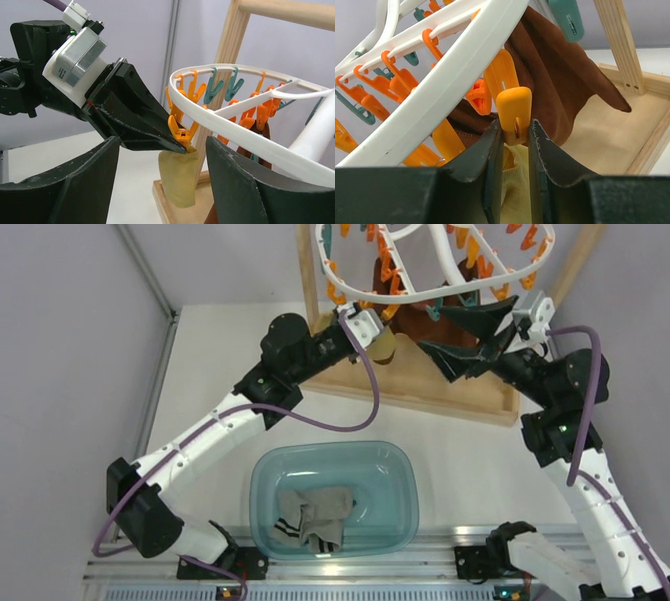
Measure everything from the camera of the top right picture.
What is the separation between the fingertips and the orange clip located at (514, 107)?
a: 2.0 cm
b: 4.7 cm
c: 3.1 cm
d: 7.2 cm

c: 3.1 cm

